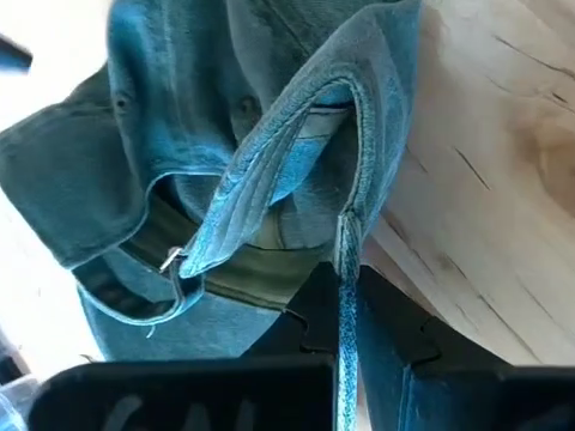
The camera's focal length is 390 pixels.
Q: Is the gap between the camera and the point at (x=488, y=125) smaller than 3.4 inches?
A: No
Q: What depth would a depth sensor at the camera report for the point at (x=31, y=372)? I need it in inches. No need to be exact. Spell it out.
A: Fifteen inches
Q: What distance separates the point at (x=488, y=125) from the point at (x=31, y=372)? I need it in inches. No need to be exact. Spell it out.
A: Eighteen inches
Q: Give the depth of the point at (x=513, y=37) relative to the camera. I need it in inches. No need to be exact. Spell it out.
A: Four inches
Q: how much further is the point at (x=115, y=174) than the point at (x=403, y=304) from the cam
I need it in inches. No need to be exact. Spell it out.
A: Four inches
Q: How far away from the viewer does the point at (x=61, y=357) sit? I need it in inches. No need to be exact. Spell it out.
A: Fourteen inches
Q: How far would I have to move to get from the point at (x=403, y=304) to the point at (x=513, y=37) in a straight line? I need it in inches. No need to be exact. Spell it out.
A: Three inches
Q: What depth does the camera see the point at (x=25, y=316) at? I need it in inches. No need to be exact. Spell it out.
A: Fourteen inches
